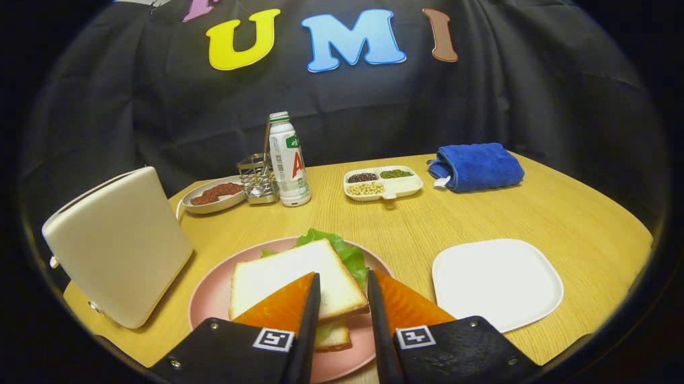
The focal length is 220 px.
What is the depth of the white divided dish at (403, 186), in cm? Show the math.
Real size ≈ 16.2 cm
Edges: (343, 186), (420, 179)
Size in the image = sqrt((420 - 343)^2 + (186 - 179)^2) = 77 px
Distance = focal length * real size / size in the image = 220 * 16.2 / 77 = 46.3 cm
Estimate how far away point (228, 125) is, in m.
0.723
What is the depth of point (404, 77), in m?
0.662
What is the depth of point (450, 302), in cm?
17.2
